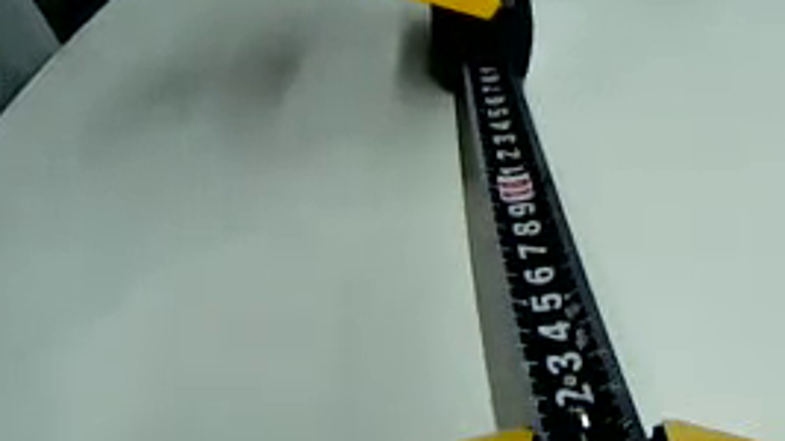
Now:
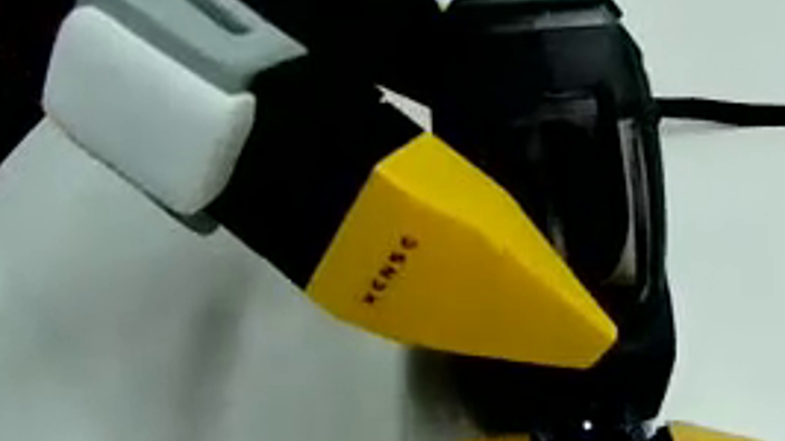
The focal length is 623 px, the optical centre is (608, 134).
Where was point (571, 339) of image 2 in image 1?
[471, 1]
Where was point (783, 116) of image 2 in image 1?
out of view
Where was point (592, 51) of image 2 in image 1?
out of view
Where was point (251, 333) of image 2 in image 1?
[301, 69]
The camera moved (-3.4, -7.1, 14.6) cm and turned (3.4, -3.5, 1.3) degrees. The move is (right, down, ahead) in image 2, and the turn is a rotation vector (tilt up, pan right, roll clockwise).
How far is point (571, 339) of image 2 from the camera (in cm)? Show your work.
In image 1: (471, 1)
Lens distortion: too large to triangulate
Depth ≈ 9.7 cm
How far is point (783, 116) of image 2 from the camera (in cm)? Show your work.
In image 1: out of view, so can't triangulate
Depth ≈ 25.3 cm
